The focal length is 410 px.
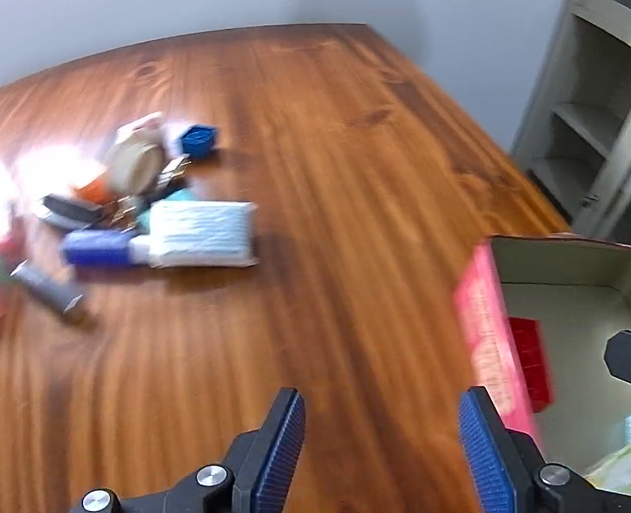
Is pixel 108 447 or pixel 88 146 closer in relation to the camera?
pixel 108 447

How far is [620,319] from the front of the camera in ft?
0.910

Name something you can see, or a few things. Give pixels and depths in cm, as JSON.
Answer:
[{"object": "tape roll", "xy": [135, 167], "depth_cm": 32.6}, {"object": "tin", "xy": [484, 315], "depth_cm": 23.5}, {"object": "white tissue pack", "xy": [201, 233], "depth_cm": 29.4}, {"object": "blue block", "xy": [198, 140], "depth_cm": 38.9}]

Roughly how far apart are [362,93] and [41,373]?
0.489 m

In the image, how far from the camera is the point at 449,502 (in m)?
0.192

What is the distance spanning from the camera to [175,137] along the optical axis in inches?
16.99

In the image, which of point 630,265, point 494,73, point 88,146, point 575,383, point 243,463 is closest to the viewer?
point 243,463

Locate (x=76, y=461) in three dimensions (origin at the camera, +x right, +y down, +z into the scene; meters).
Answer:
(-0.158, 0.121, 0.200)

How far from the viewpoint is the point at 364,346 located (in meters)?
0.263

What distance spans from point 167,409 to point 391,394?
0.143 m

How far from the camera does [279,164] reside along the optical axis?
0.398 meters

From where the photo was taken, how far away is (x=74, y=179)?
33.3 centimetres

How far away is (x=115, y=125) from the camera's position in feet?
1.511

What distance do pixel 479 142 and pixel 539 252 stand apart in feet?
0.761

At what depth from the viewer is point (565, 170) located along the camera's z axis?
1235mm

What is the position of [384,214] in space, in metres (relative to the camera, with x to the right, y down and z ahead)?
(0.059, -0.037, 0.351)

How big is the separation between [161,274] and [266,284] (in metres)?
0.085

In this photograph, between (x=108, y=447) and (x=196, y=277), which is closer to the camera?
(x=108, y=447)
